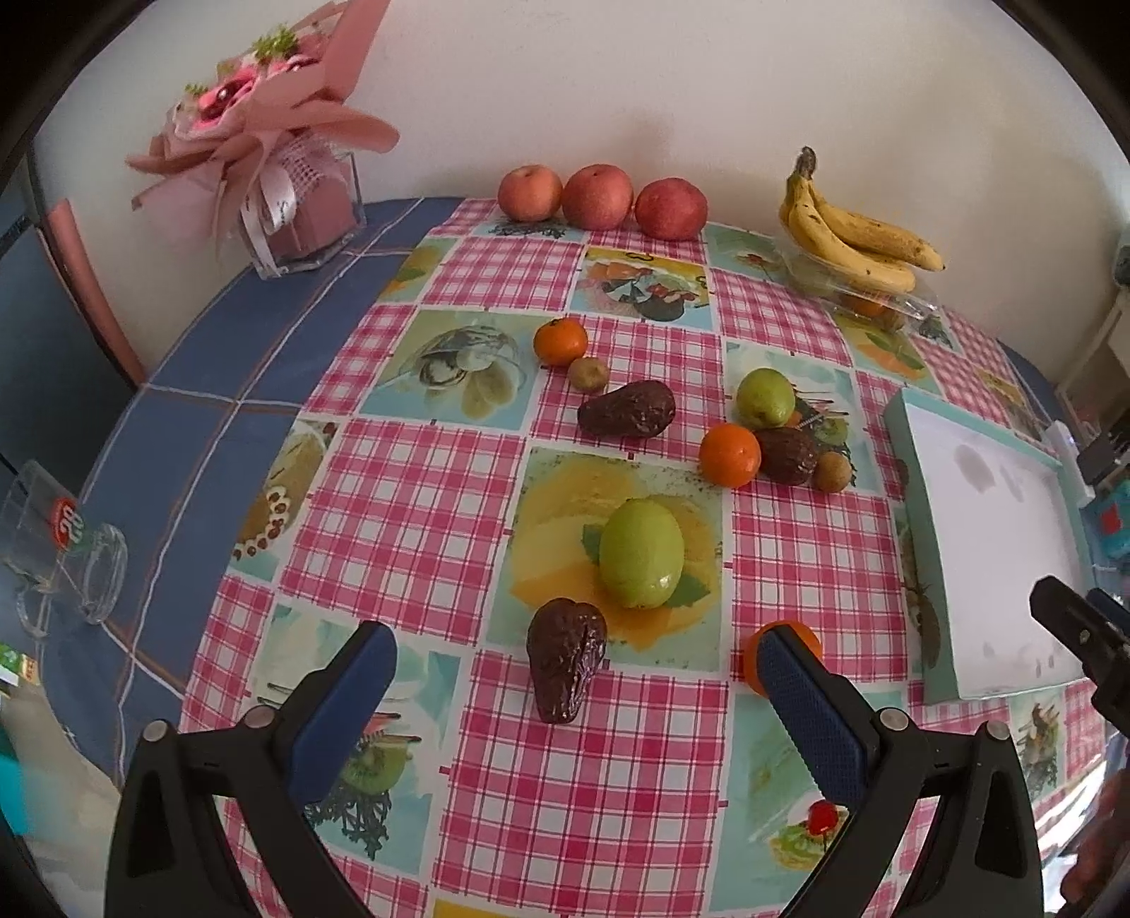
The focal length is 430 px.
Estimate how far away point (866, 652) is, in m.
0.193
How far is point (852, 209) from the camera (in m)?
0.365
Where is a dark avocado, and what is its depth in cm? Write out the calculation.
Pixel: (565, 663)
Edges: (528, 661), (604, 661)
Size in the image = 604 − 528 = 76 px
Physical size ≈ 3.2 cm
Distance = focal length × physical size ÷ size in the image = 430 × 3.2 ÷ 76 = 18.1 cm
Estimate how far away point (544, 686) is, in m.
0.170
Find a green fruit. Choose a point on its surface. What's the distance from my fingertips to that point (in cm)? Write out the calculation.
Where the fingertips would meet: pixel (571, 610), depth ≈ 13.1 cm
Green fruit: pixel (642, 541), depth ≈ 19.0 cm
Ahead = object depth − fingertip depth = 19.0 − 13.1 = 5.9 cm
Right of the fingertips ≈ 3.1 cm
Down from the fingertips ≈ -1.5 cm
Distance = √(ahead² + right² + down²) = √(5.9² + 3.1² + (-1.5)²) = 6.8 cm
